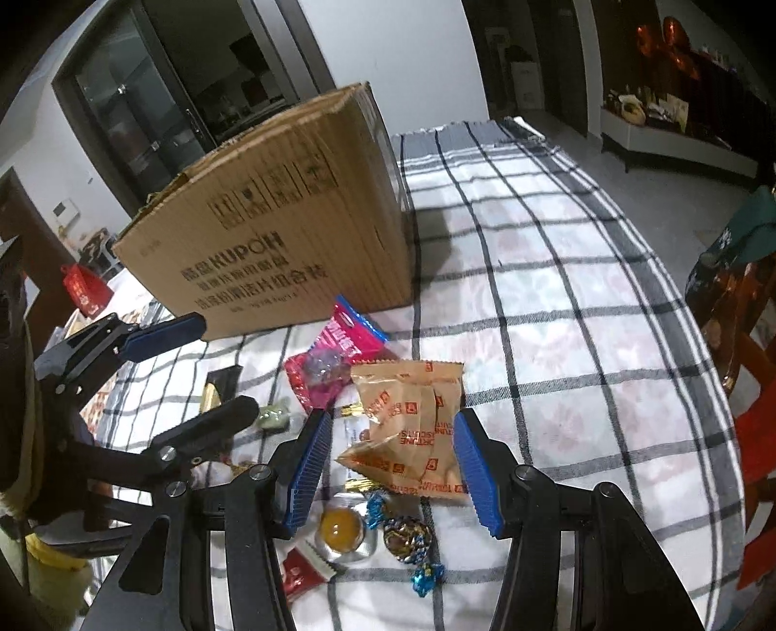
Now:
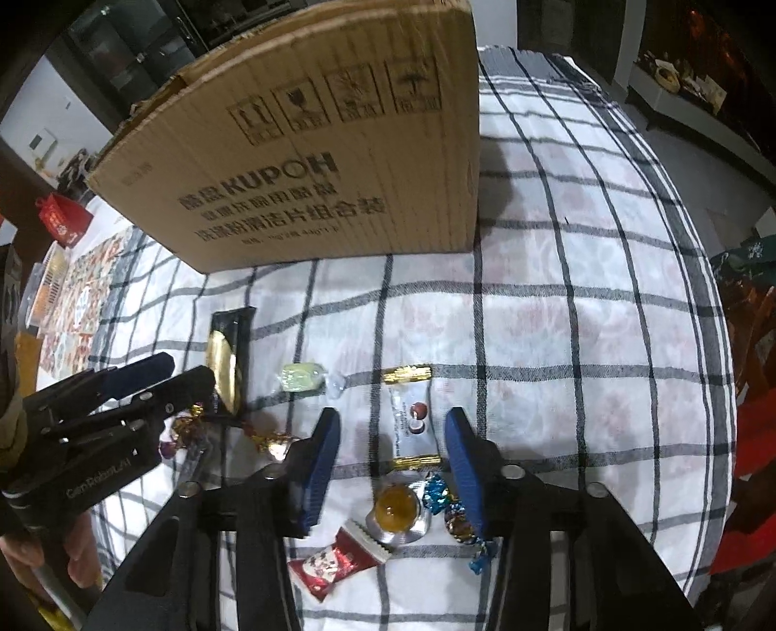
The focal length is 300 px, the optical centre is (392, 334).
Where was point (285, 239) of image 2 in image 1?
[261, 306]
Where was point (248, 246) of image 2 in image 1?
[235, 314]
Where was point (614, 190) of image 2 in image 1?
[550, 225]
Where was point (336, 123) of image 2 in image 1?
[275, 208]
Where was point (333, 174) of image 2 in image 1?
[282, 248]
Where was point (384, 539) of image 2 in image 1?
[331, 558]
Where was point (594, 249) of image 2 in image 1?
[529, 281]
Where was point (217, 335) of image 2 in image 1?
[209, 387]
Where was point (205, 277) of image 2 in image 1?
[206, 344]
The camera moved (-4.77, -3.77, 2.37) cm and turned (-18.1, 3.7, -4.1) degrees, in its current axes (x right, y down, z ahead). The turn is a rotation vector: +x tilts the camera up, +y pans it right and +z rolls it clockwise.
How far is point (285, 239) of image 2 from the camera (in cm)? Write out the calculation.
Same point in image 1: (261, 306)
Lens distortion: too large to triangulate
Depth ≈ 17.9 cm
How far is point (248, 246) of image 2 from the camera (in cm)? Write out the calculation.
Same point in image 1: (235, 314)
Lens distortion: too large to triangulate
Depth ≈ 18.8 cm
